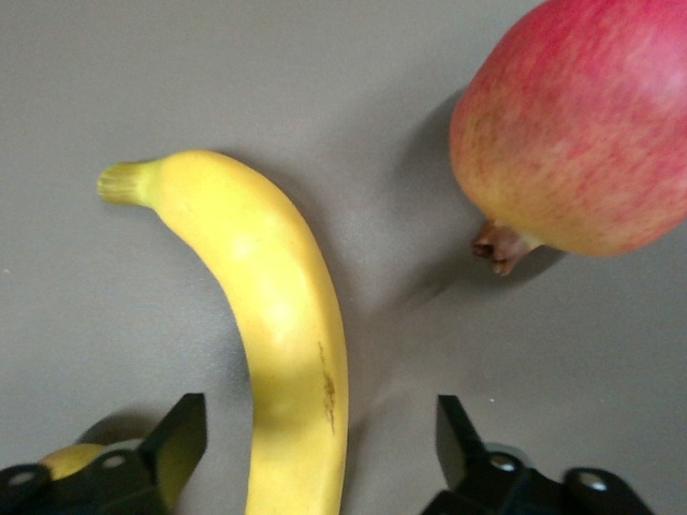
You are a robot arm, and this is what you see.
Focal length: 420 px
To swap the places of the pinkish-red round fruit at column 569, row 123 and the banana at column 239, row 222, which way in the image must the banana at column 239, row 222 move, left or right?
Right
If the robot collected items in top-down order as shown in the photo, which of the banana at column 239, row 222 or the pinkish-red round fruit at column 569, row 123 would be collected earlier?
The pinkish-red round fruit
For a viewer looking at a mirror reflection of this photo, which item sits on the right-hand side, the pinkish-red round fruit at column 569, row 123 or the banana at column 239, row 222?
The banana
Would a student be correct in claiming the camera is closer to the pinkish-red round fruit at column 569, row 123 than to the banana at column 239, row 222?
Yes
